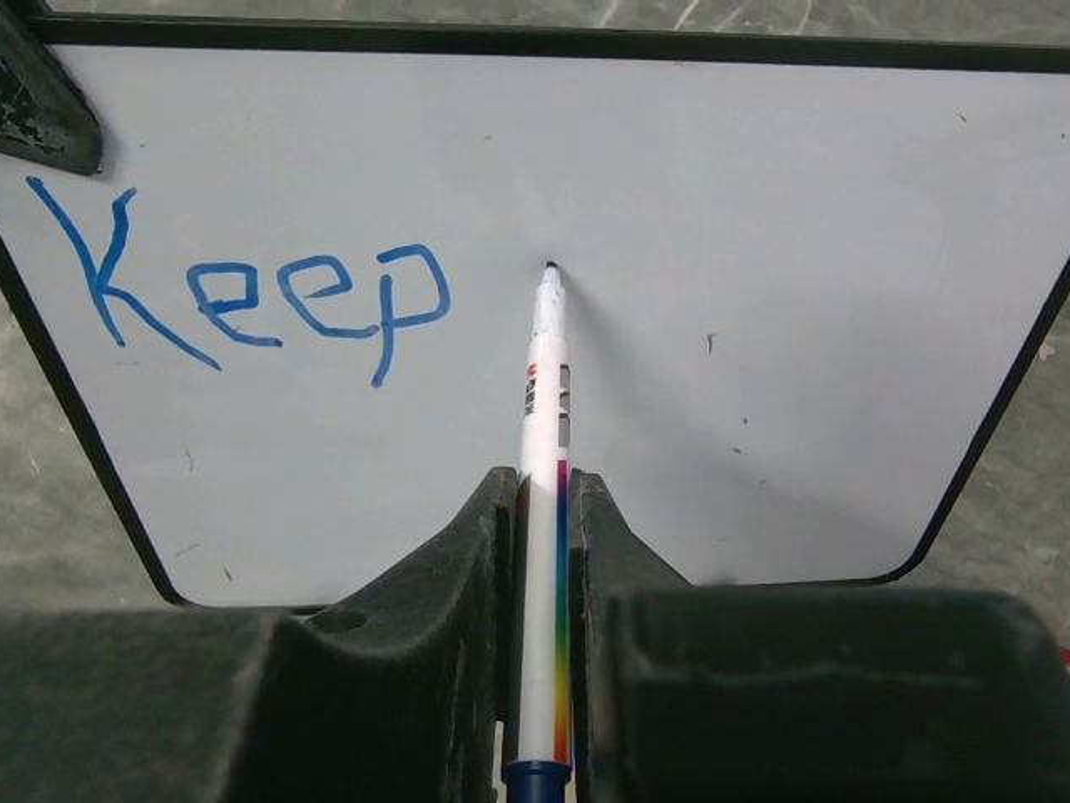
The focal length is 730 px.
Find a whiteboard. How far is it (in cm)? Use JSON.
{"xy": [818, 225], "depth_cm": 19.7}
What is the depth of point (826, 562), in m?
0.29
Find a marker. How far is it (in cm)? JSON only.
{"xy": [537, 703], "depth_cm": 10.4}
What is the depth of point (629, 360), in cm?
22.1
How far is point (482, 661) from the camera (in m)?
0.09
